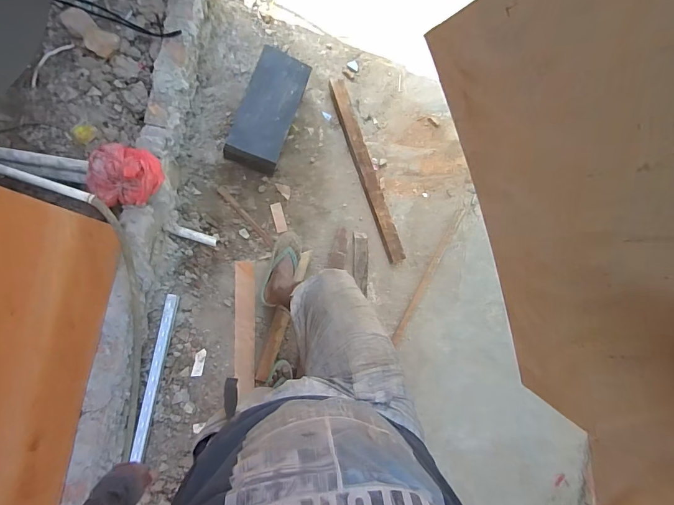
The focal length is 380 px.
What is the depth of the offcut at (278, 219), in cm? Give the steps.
Edges: (274, 203), (282, 232)
Physical span ≈ 12.1 cm
Apparent span = √((282 − 274)² + (232 − 203)²) = 30 px
Depth = focal length × physical span / apparent span = 380 × 12.1 / 30 = 153.3 cm
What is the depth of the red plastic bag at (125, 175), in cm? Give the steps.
Edges: (86, 178), (165, 178)
Physical span ≈ 22.3 cm
Apparent span = 165 − 86 = 79 px
Depth = focal length × physical span / apparent span = 380 × 22.3 / 79 = 107.3 cm
